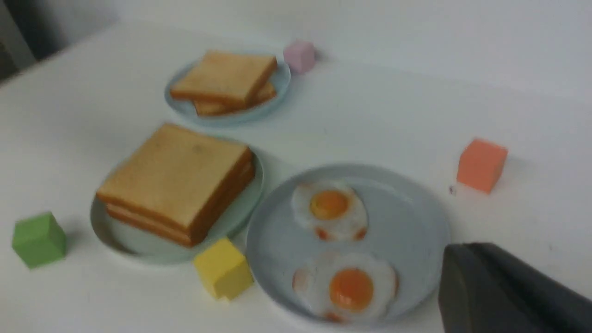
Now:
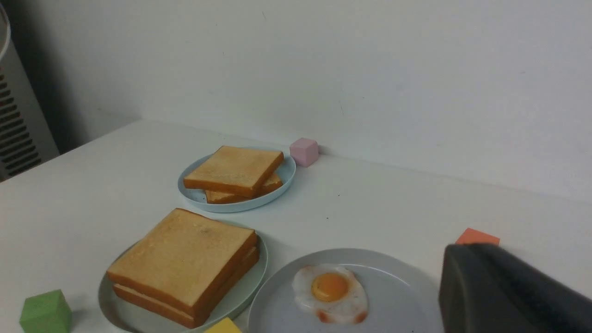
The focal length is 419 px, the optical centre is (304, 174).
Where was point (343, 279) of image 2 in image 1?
[342, 196]
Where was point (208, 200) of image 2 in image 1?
[198, 113]
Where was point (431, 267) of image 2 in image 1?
[435, 182]
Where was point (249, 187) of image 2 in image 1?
[241, 97]
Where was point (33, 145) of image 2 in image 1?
[6, 51]
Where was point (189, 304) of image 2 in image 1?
[185, 225]
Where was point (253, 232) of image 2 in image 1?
[247, 148]
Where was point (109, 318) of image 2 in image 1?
[104, 240]
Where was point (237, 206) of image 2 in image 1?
[229, 119]
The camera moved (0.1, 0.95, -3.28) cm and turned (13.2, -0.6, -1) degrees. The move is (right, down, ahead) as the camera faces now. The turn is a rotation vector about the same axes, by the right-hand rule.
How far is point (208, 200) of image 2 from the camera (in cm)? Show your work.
Same point in image 1: (198, 113)
Lens distortion: small
Without the rotation = (198, 113) rotated by (-13.2, 0.6, 1) degrees = (204, 208)
Shift in y = 208 - 200 = 8 px, too small to triangulate
Estimated depth ≈ 60.9 cm
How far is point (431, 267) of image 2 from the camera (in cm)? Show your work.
Same point in image 1: (435, 182)
Lens distortion: small
Without the rotation = (435, 182) rotated by (-13.2, 0.6, 1) degrees = (443, 283)
Shift in y = 283 - 267 = 16 px
Pixels from centre = 283 - 174 = 109 px
Depth = (focal length * move down - pixels from centre * move ahead) / shift = (419 * 0.95 - 109 * (-3.28)) / 16 = (398.05 - (-357.52)) / 16 = 755.57 / 16 = 47.2 cm
